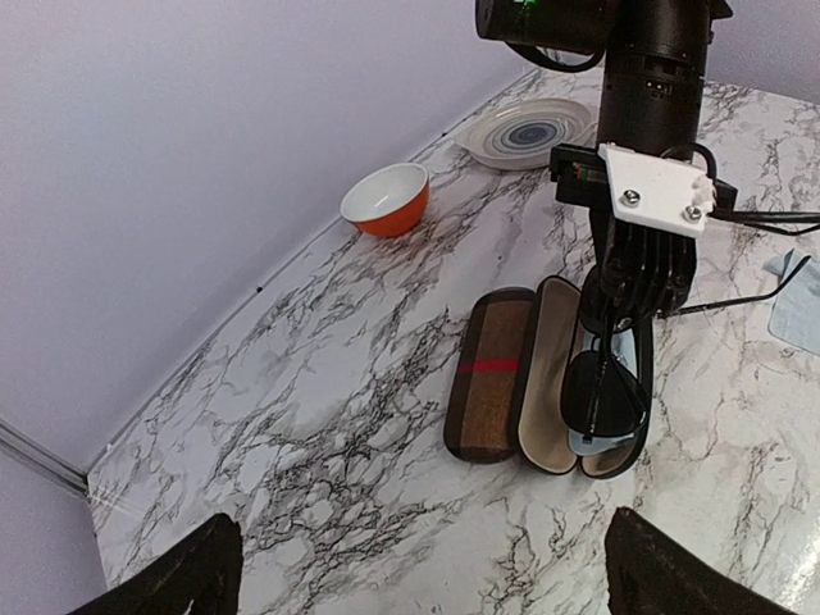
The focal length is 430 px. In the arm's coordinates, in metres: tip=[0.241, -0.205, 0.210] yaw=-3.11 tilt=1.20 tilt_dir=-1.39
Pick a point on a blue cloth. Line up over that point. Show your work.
Blue cloth: pixel (796, 314)
Spot straight below the gripper: (534, 597)
Gap right in the picture ≈ 0.261 m
Gap up in the picture ≈ 0.158 m
Picture right, in the arm's axes = (cos(yaw), sin(yaw)) = (cos(-3.11), sin(-3.11)) = (-1.000, -0.032)
Picture up, in the arm's axes = (-sin(yaw), cos(yaw)) = (0.032, -1.000)
Move = gap right × picture right + gap up × picture up = 0.261 × (-1.000, -0.032) + 0.158 × (0.032, -1.000) = (-0.256, -0.166) m
Goal = tip + move = (0.241, -0.205) + (-0.256, -0.166) = (-0.015, -0.371) m
Distance to move = √((-0.256)² + (-0.166)²) = 0.305 m
Lined up before the move (within 0.02 m)? 0.305 ≥ 0.02, so no
